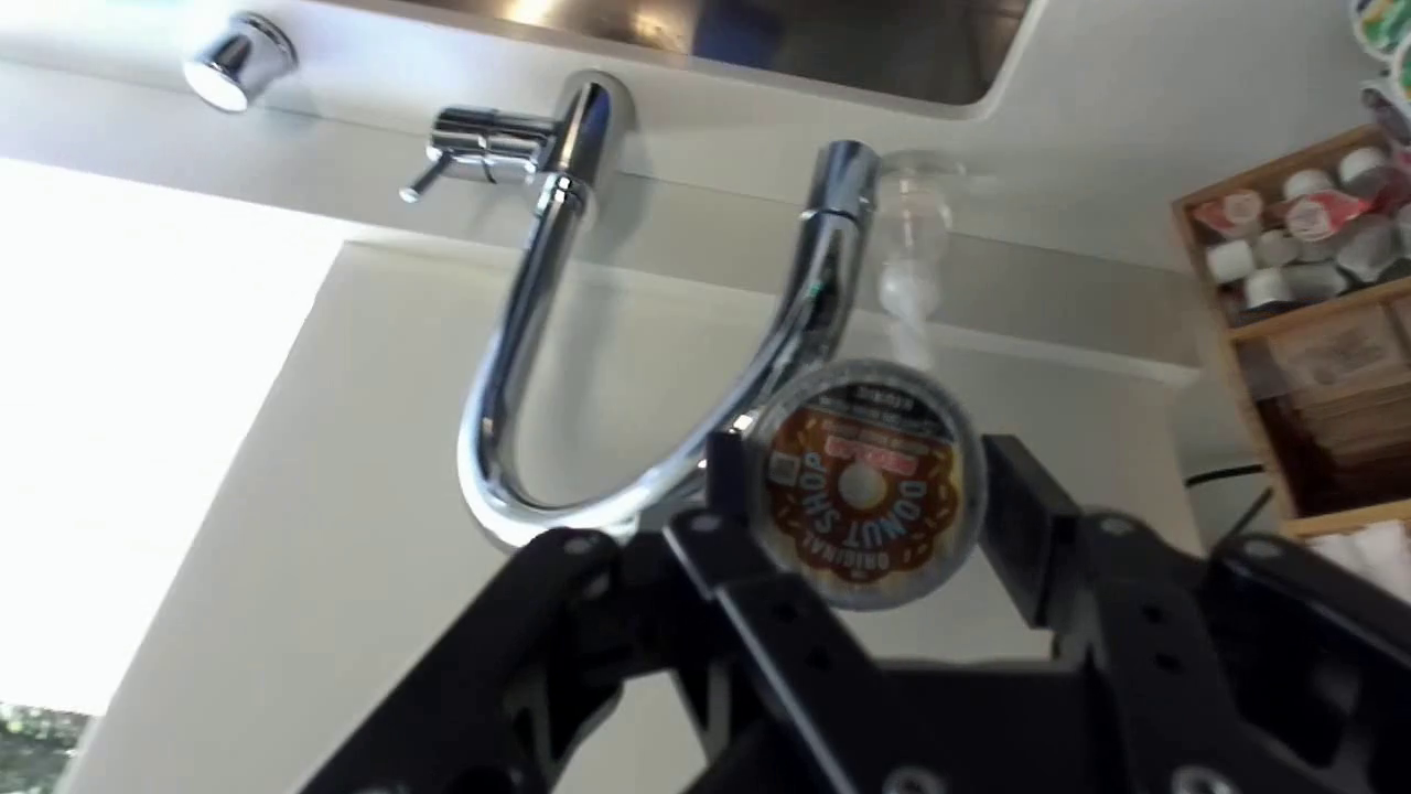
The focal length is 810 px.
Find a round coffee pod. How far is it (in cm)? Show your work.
Pixel: (864, 442)
Endpoints: (857, 358), (875, 610)
Apparent size = sqrt((875 - 857)^2 + (610 - 358)^2) = 253 px
Actual size ≈ 5.0 cm
Distance from the camera = focal length * actual size / apparent size = 810 * 5.0 / 253 = 16.0 cm
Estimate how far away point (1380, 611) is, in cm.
10.5
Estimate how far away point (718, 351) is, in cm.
60.2
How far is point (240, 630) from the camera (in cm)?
45.8
